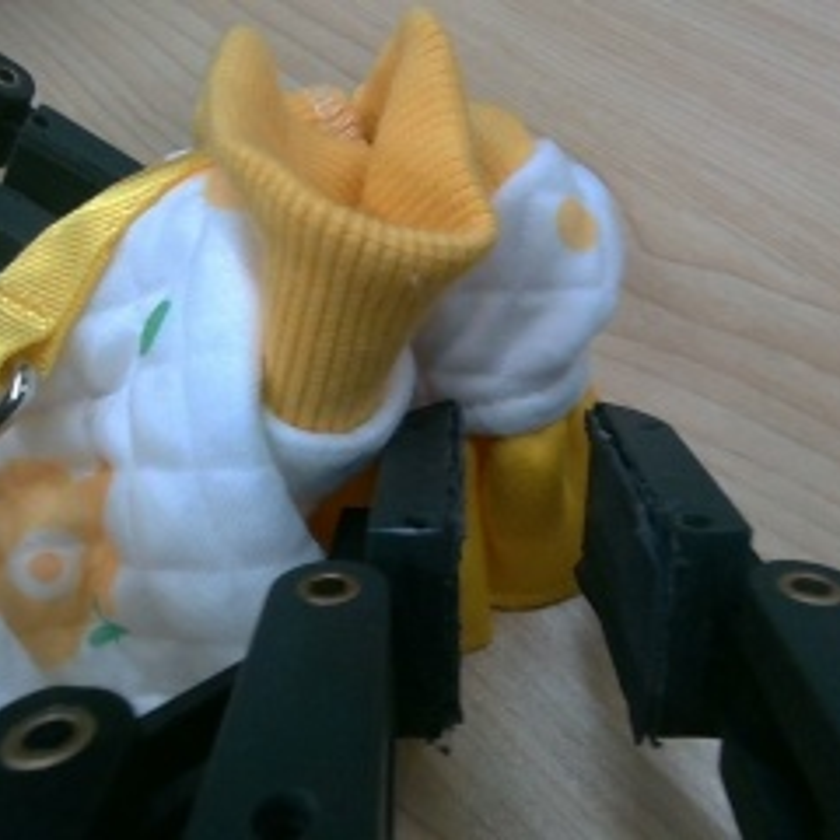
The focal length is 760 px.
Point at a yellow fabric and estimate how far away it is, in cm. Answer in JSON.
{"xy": [358, 253], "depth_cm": 6.5}
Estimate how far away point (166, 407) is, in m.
0.089
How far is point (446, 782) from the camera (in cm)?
11.1
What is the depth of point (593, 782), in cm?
10.8
